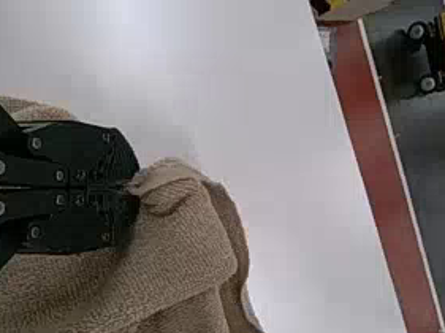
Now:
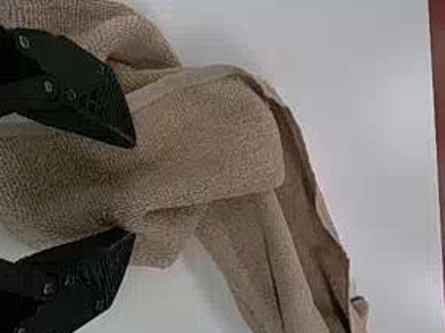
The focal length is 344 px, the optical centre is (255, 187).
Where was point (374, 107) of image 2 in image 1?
[318, 248]
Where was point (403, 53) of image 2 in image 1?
[336, 189]
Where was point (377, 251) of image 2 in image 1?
out of view
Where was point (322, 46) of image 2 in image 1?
[256, 210]
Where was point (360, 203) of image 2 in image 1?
out of view
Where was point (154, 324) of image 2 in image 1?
out of view
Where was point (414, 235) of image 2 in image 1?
out of view
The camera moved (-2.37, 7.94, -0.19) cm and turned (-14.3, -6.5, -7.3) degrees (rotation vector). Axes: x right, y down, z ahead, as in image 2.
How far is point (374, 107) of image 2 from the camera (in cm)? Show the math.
In image 1: (318, 248)
Lens distortion: small
Corrected for the turn = (318, 248) rotated by (14.3, 6.5, 7.3) degrees = (355, 172)
Disparity in y = 172 - 107 = 65 px
Pixels from centre = 172 - 187 = -15 px
Depth = (focal length * move down - pixels from centre * move ahead) / disparity = (344 * 7.94 - (-15) * (-0.19)) / 65 = (2731.36 - 2.85) / 65 = 2728.51 / 65 = 42.0 cm
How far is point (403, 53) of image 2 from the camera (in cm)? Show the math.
In image 1: (336, 189)
Lens distortion: small
Corrected for the turn = (336, 189) rotated by (14.3, 6.5, 7.3) degrees = (386, 114)
Disparity in y = 114 - 53 = 61 px
Pixels from centre = 114 - 187 = -73 px
Depth = (focal length * move down - pixels from centre * move ahead) / disparity = (344 * 7.94 - (-73) * (-0.19)) / 61 = (2731.36 - 13.87) / 61 = 2717.49 / 61 = 44.5 cm
